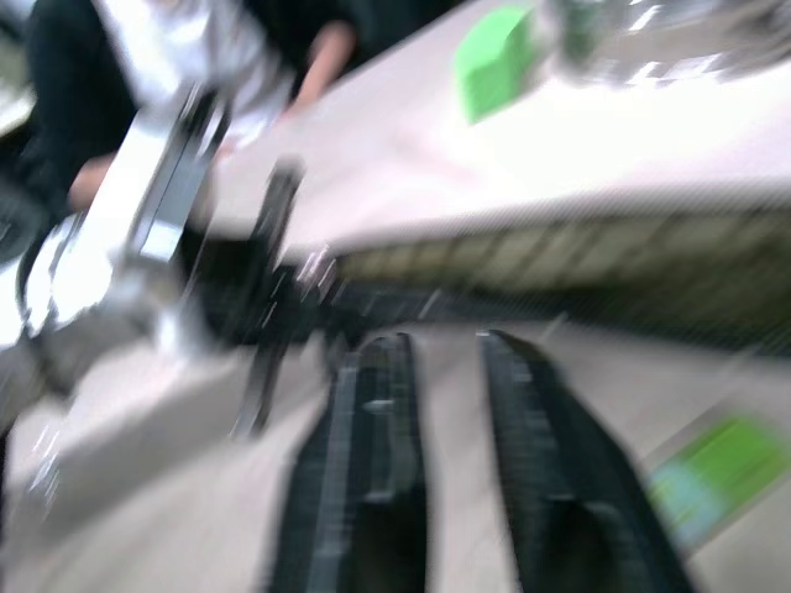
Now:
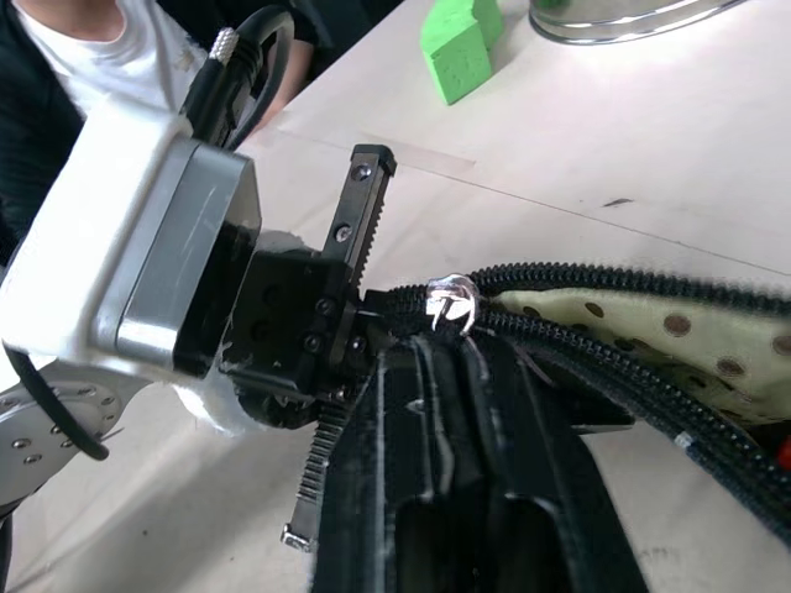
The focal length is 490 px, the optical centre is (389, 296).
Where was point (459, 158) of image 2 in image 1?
[469, 172]
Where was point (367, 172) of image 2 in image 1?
moved
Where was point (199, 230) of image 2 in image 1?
moved
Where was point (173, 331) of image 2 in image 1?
moved
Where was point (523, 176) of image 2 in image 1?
[522, 197]
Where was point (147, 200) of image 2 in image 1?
moved
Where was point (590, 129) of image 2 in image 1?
[588, 165]
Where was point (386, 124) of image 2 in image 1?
[409, 129]
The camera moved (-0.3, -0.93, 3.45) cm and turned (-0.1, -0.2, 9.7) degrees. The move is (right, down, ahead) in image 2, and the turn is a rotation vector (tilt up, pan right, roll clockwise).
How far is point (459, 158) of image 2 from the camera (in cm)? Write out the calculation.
Match in image 1: (469, 172)
Lens distortion: small
With the camera's turn undone = (469, 172) rotated by (0.1, 0.2, -9.7) degrees = (449, 159)
Shift in x = 449 - 459 = -10 px
Pixels from centre = 449 - 389 = 60 px
Depth = (focal length * move right - pixels from centre * move ahead) / shift = (490 * (-0.3) - 60 * 3.45) / (-10) = (-147 - 207) / (-10) = -354 / (-10) = 35.4 cm
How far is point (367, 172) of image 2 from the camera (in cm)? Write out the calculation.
Match in image 1: it moved, so can't triangulate
Depth ≈ 14.4 cm
